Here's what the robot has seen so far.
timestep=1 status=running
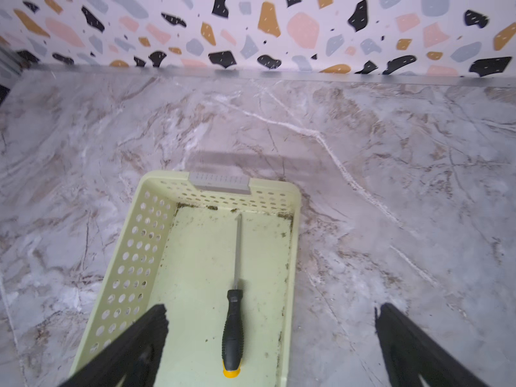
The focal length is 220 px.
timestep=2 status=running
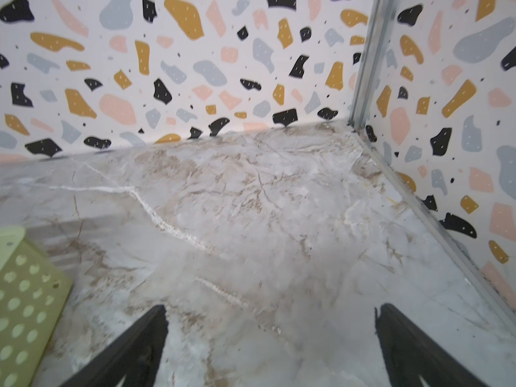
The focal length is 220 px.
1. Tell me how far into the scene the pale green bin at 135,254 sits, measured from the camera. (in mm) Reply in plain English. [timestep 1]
Measured from the camera, the pale green bin at 135,254 is 290 millimetres away.
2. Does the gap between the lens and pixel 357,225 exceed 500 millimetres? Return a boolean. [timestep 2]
false
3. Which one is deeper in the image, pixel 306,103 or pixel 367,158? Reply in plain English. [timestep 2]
Given pixel 367,158 and pixel 306,103, the farther one from the lens is pixel 306,103.
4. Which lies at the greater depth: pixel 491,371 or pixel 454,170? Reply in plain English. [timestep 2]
Between pixel 491,371 and pixel 454,170, the one lying at greater depth is pixel 454,170.
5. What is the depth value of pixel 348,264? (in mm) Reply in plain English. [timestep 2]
The estimated depth of pixel 348,264 from the camera is 248 millimetres.
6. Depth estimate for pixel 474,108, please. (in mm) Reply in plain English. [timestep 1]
The z-distance from the camera to pixel 474,108 is 333 millimetres.
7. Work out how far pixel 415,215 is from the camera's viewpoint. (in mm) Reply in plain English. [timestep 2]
The estimated depth of pixel 415,215 from the camera is 284 millimetres.
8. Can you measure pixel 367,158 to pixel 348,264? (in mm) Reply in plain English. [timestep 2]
A straight line from pixel 367,158 to pixel 348,264 would be 204 millimetres long.
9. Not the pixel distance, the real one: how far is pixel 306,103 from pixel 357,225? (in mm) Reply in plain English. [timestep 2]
Going straight from pixel 306,103 to pixel 357,225 covers 293 millimetres.
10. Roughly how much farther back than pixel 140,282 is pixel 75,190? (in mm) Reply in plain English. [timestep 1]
Measured from the camera, pixel 75,190 sits behind pixel 140,282 by 105 millimetres.
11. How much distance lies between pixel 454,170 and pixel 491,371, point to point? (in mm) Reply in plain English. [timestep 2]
Measured in 3D, the distance from pixel 454,170 to pixel 491,371 is 227 millimetres.
